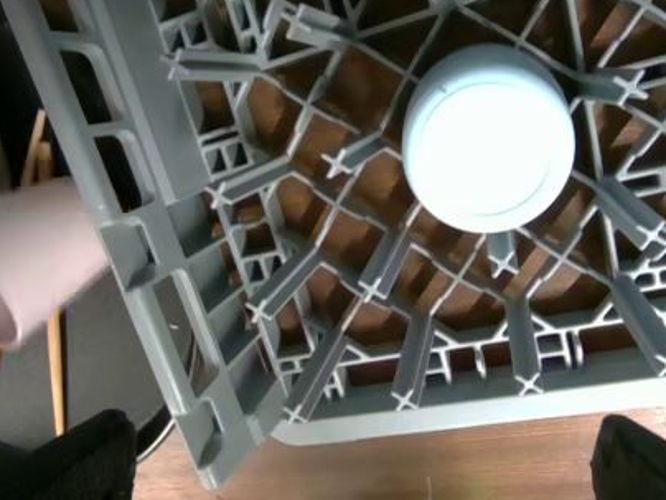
Prompt: Is the spot at (178, 203) further away from the camera than the spot at (302, 347)?
[A] No
[B] Yes
Response: [A] No

Prompt: I'd like to know which is nearer the camera: the spot at (660, 43) or the spot at (566, 327).
[A] the spot at (566, 327)
[B] the spot at (660, 43)
Response: [B] the spot at (660, 43)

Prompt: The spot at (505, 464) — depth?
[A] 0.338 m
[B] 0.626 m
Response: [A] 0.338 m

Prompt: I'm trying to figure out if the spot at (305, 426) or the spot at (599, 35) is closer to the camera. Which?
[A] the spot at (599, 35)
[B] the spot at (305, 426)
Response: [A] the spot at (599, 35)

Prompt: How far are the spot at (505, 464) and the spot at (599, 35) from each other?
[A] 0.641 m
[B] 0.163 m
[C] 0.257 m
[D] 0.406 m
Response: [C] 0.257 m

Prompt: What's the straight distance from the spot at (305, 426) over to the spot at (178, 203)?
[A] 0.251 m
[B] 0.152 m
Response: [B] 0.152 m

